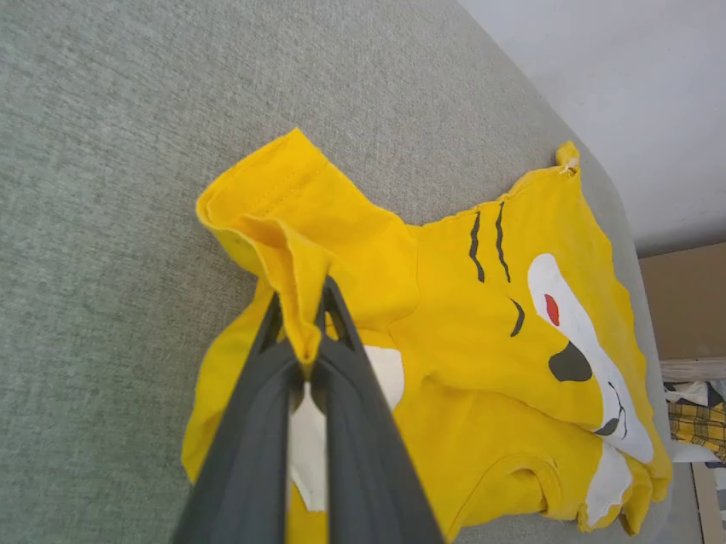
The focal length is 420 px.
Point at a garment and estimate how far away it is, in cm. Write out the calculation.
Position in the image: (705, 425)
Opposite edges: (698, 444), (719, 403)
Apparent span = √((719 − 698)² + (444 − 403)²) = 46 px
Physical span ≈ 11.1 cm
Depth = focal length × physical span / apparent span = 420 × 11.1 / 46 = 101.3 cm
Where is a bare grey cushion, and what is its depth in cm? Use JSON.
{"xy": [34, 76], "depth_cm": 12.2}
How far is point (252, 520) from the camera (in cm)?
5.3
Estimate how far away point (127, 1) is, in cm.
14.6
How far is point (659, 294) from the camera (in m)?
0.924
